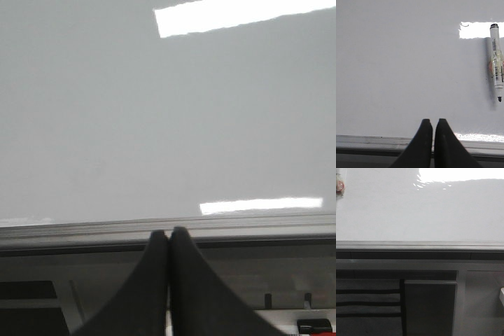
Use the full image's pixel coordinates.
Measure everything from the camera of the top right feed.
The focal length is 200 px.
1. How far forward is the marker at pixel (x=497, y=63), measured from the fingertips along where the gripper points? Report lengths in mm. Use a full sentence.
The marker at pixel (x=497, y=63) lies ahead of the gripper tips, along the gripper axis, by 222 mm.
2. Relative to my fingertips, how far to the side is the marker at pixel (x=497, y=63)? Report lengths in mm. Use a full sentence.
The lateral move that lines the hand up with the marker at pixel (x=497, y=63) is 107 mm to the right.
